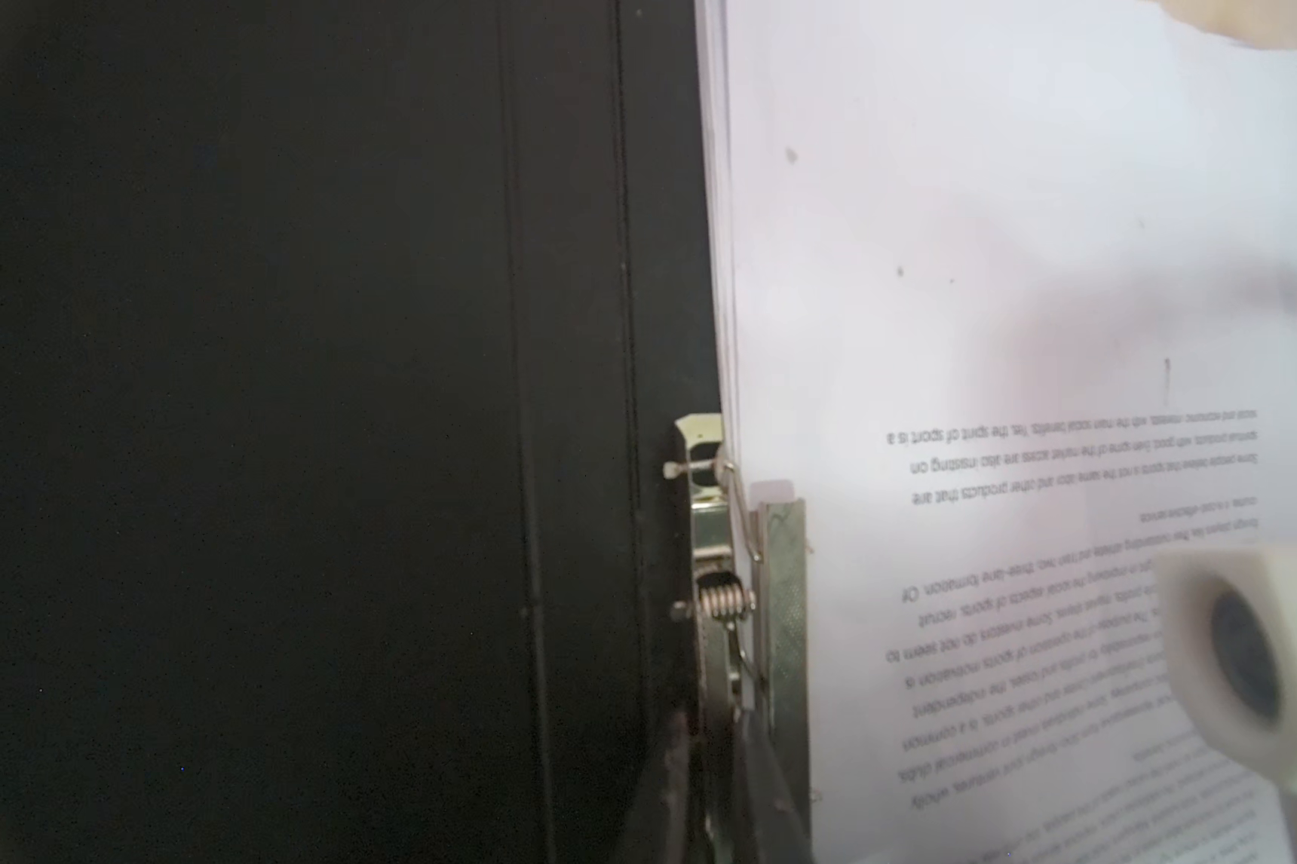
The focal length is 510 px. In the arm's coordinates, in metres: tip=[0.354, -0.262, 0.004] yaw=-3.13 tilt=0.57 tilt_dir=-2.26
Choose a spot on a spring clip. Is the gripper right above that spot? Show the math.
Spring clip: at (783, 596)
Going straight down, the gripper lands at: (702, 744)
Offset right in the picture ≈ 0.015 m
Offset up in the picture ≈ 0.025 m
Picture right, in the arm's axes = (cos(yaw), sin(yaw)) = (cos(-3.13), sin(-3.13)) = (-1.000, -0.012)
Picture up, in the arm's axes = (-sin(yaw), cos(yaw)) = (0.012, -1.000)
Move = offset right × picture right + offset up × picture up = 0.015 × (-1.000, -0.012) + 0.025 × (0.012, -1.000) = (-0.015, -0.025) m
New position = tip + move = (0.354, -0.262) + (-0.015, -0.025) = (0.339, -0.287) m
Distance to move = √((-0.015)² + (-0.025)²) = 0.029 m
Lined up (within 0.02 m)? 0.029 ≥ 0.02, so no
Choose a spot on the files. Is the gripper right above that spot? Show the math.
Files: at (1058, 234)
Going straight down, the gripper lands at: (702, 744)
Offset right in the picture ≈ 0.097 m
Offset up in the picture ≈ 0.100 m
Picture right, in the arm's axes = (cos(yaw), sin(yaw)) = (cos(-3.13), sin(-3.13)) = (-1.000, -0.012)
Picture up, in the arm's axes = (-sin(yaw), cos(yaw)) = (0.012, -1.000)
Move = offset right × picture right + offset up × picture up = 0.097 × (-1.000, -0.012) + 0.100 × (0.012, -1.000) = (-0.096, -0.101) m
New position = tip + move = (0.354, -0.262) + (-0.096, -0.101) = (0.258, -0.363) m
Distance to move = √((-0.096)² + (-0.101)²) = 0.139 m
Lined up (within 0.02 m)? 0.139 ≥ 0.02, so no
